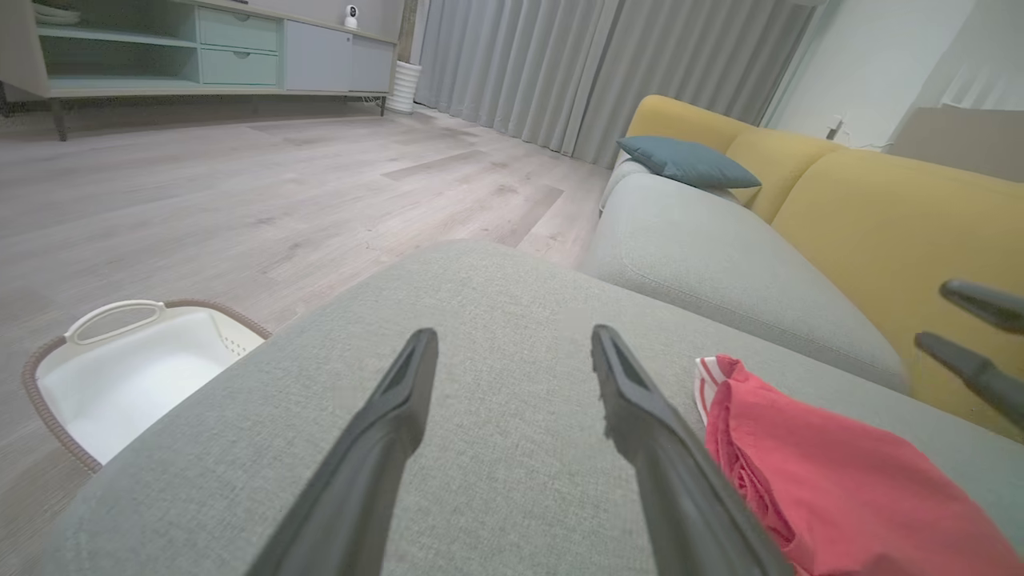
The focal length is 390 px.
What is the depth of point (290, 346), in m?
0.286
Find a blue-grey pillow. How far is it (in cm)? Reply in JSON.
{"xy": [681, 161], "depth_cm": 159.4}
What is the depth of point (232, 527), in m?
0.174
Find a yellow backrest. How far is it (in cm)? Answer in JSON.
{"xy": [901, 225], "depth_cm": 84.5}
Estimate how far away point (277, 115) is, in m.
2.149
